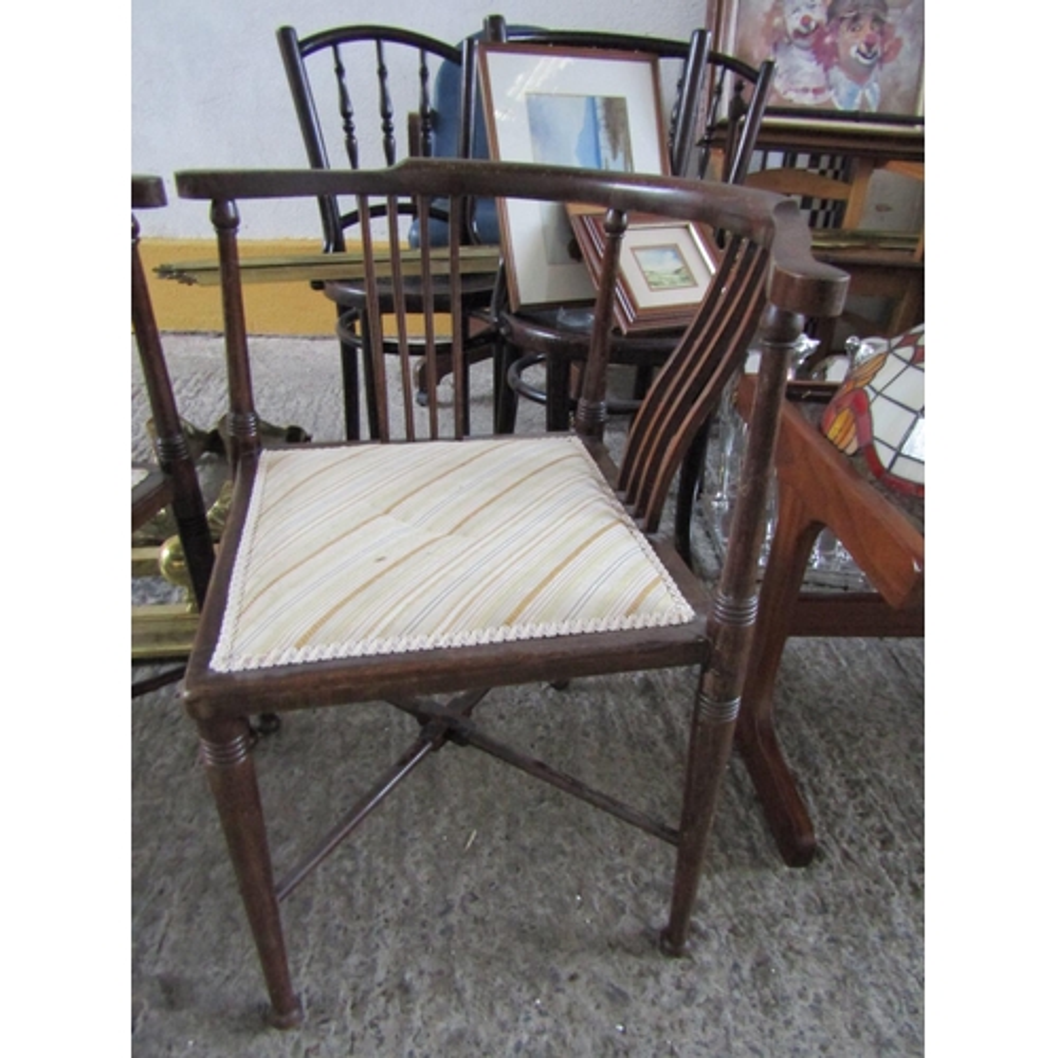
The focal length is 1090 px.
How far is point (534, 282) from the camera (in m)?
1.77
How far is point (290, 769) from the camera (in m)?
1.44
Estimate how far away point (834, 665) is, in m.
1.67
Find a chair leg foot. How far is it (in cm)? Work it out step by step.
Pixel: (250, 853)
Opposite edges: (219, 720), (288, 1027)
Size in pixels = √((288 − 219)² + (1027 − 720)²) = 315 px
Actual size ≈ 28.5 cm
Distance from the camera = focal length × actual size ÷ size in pixels = 1090 × 28.5 ÷ 315 = 98.6 cm
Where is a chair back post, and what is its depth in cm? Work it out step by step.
Pixel: (235, 337)
Opposite edges: (223, 199), (238, 470)
Size in pixels = √((238 − 223)² + (470 − 199)²) = 271 px
Actual size ≈ 30.0 cm
Distance from the camera = focal length × actual size ÷ size in pixels = 1090 × 30.0 ÷ 271 = 120.7 cm
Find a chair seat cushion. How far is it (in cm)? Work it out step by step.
Pixel: (432, 551)
Opposite edges: (233, 568), (648, 542)
Size in pixels = √((648 − 233)² + (568 − 542)²) = 416 px
Actual size ≈ 40.0 cm
Distance from the camera = focal length × actual size ÷ size in pixels = 1090 × 40.0 ÷ 416 = 104.8 cm
